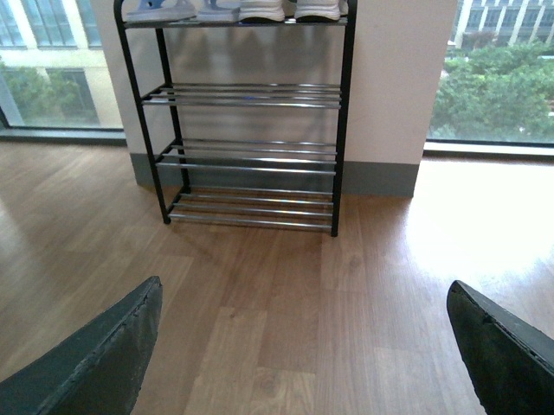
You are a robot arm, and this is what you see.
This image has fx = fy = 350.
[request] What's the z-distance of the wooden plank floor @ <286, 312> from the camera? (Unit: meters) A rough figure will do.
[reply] About 0.73 meters.
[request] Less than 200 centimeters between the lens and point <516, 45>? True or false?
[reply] True.
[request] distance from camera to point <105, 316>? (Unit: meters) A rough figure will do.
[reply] About 0.08 meters.
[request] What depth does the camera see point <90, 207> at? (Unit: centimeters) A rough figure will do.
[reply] About 110 centimeters.
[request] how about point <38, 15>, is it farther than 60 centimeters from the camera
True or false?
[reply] True.
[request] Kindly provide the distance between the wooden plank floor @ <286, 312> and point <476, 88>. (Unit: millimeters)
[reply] About 1173 millimeters.
